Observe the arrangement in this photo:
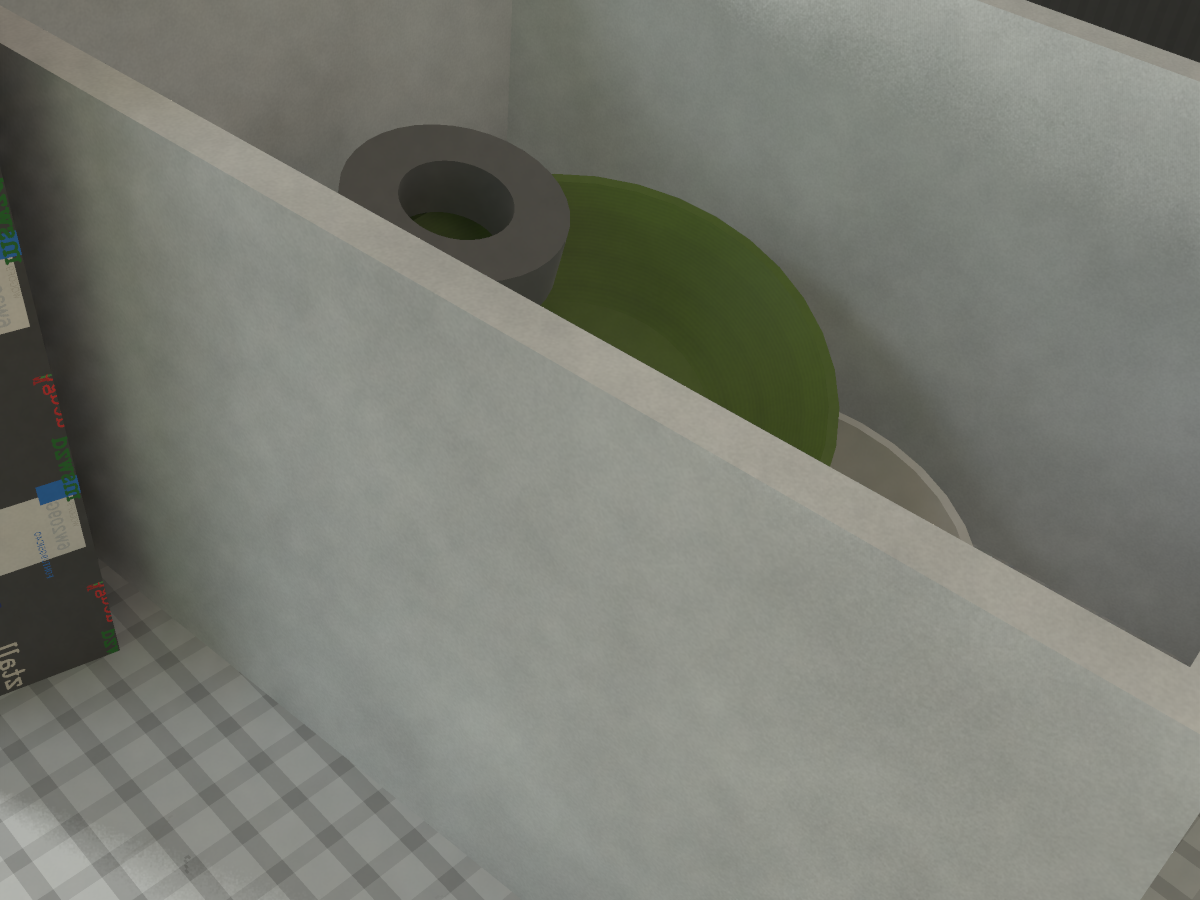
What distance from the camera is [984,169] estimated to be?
36.8 centimetres

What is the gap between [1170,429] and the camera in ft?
1.219

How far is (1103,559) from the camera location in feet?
1.338

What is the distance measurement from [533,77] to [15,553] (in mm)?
230

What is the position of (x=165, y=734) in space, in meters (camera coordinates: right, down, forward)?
(-0.117, 0.077, 0.362)

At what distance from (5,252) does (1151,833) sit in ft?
0.811

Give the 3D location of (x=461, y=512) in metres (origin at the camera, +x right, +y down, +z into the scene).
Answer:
(-0.027, 0.012, 0.264)

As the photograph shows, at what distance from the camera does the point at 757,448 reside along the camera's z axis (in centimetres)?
21.0

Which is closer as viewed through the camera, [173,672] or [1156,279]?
[1156,279]

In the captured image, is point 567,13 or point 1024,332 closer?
point 1024,332

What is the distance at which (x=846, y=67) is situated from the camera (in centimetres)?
38.0

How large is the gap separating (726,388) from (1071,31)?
13.2 centimetres

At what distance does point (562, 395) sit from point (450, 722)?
116mm

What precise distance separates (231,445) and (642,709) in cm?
12.0

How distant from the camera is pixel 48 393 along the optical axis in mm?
316

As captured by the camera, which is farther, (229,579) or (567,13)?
(567,13)

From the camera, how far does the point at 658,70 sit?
16.65 inches

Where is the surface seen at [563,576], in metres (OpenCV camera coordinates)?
(-0.007, 0.024, 0.252)

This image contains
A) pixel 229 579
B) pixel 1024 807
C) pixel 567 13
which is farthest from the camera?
pixel 567 13

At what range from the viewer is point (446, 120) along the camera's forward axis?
17.71 inches

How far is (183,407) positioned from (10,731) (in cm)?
11.1

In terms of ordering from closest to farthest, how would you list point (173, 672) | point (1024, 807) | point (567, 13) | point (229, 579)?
point (1024, 807) → point (229, 579) → point (173, 672) → point (567, 13)

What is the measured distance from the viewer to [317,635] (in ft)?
1.097
